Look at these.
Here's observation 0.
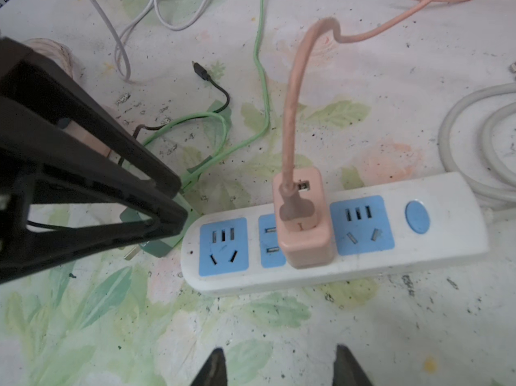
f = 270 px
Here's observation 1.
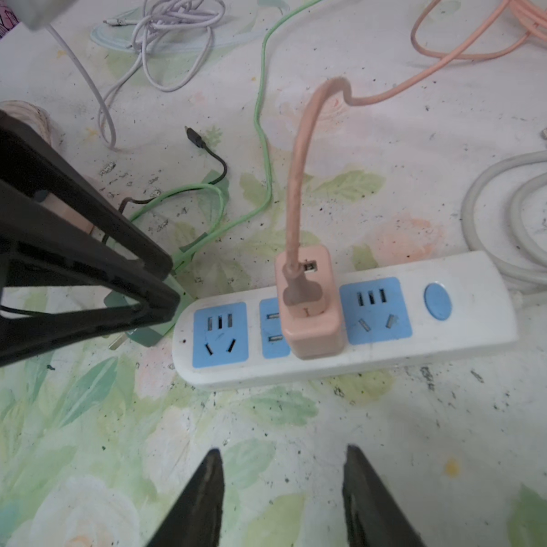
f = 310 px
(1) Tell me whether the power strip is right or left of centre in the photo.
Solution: Right
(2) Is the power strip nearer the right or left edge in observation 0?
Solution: Right
